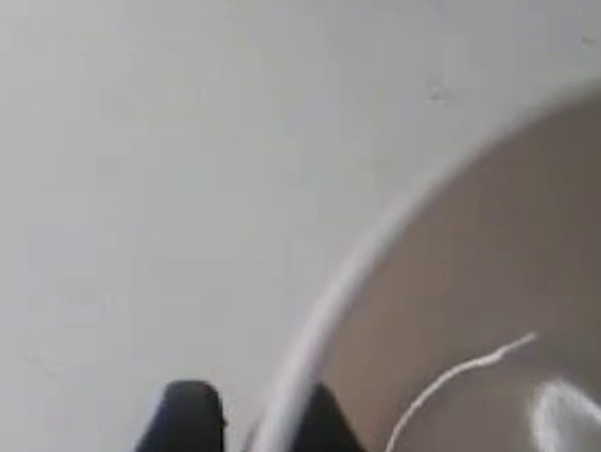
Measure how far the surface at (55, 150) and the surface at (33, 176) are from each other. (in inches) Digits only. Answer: 0.3
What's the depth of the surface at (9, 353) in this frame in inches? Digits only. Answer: 8.5
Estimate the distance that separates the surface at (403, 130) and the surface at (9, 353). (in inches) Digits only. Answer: 3.7
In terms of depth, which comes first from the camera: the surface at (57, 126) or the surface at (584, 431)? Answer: surface at (584, 431)
